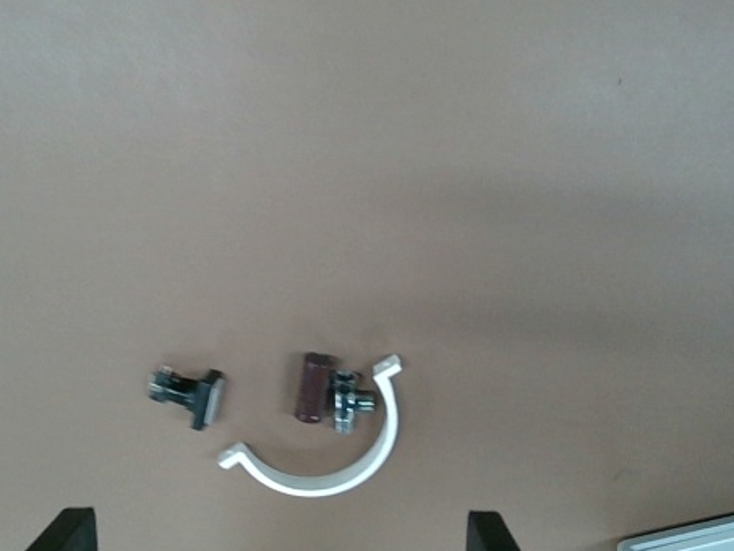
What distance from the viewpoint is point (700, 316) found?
615mm

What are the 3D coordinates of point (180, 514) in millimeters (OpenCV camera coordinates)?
(-192, 247, 623)

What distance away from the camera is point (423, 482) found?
0.636 m

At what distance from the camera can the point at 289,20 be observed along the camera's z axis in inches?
20.35

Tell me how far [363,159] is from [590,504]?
428 mm

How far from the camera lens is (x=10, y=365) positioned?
0.568 metres

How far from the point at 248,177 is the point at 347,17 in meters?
0.154

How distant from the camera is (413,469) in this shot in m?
0.631

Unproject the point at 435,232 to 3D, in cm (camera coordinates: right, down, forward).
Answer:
(6.0, -3.8, 57.1)

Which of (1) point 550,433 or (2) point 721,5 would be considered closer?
(2) point 721,5

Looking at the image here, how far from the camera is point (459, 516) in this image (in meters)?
0.650

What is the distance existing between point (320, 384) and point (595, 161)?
1.030 feet

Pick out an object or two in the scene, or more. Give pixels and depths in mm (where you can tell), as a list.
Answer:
- black clip (190, 389): 573 mm
- white ring (326, 485)

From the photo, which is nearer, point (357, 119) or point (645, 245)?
point (357, 119)

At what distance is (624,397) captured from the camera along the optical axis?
630 millimetres

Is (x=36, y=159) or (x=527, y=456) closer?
(x=36, y=159)

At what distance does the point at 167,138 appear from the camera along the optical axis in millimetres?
531

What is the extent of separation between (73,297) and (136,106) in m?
0.183
